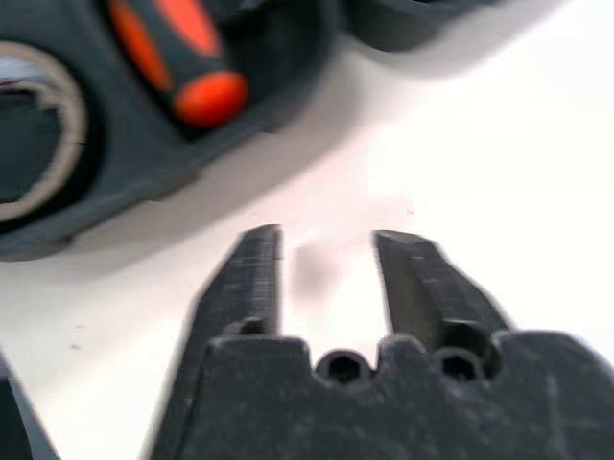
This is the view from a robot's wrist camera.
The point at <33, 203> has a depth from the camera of 12.1 centimeters.
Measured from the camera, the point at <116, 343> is 13.0 centimeters away.
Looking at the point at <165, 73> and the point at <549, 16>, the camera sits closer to the point at <165, 73>.
